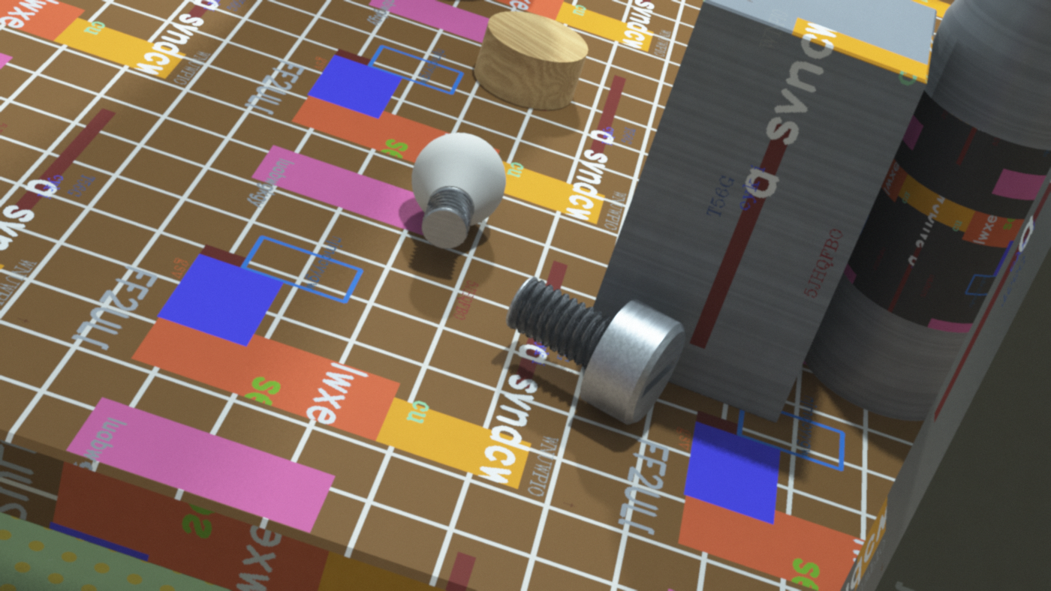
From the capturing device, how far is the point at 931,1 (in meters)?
1.04

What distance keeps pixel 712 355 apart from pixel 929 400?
88 millimetres

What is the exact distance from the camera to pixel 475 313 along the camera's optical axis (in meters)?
0.64

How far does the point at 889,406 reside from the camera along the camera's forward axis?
0.66 meters

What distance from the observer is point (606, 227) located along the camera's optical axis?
71.9 cm

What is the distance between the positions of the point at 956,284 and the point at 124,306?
0.28 m

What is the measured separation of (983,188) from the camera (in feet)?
2.00

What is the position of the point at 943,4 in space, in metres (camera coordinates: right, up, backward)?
(0.236, 0.165, -1.041)

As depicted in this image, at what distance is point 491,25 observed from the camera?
0.79 metres

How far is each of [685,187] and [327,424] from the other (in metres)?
0.14

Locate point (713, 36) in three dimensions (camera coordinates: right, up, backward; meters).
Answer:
(0.059, 0.081, -0.576)

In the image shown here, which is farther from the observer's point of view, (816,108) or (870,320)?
(870,320)

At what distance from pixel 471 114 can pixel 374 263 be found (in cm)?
13.6

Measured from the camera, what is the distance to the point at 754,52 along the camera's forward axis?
0.57m

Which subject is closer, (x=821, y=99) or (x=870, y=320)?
(x=821, y=99)

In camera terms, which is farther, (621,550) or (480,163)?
(480,163)

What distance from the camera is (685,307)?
624 millimetres
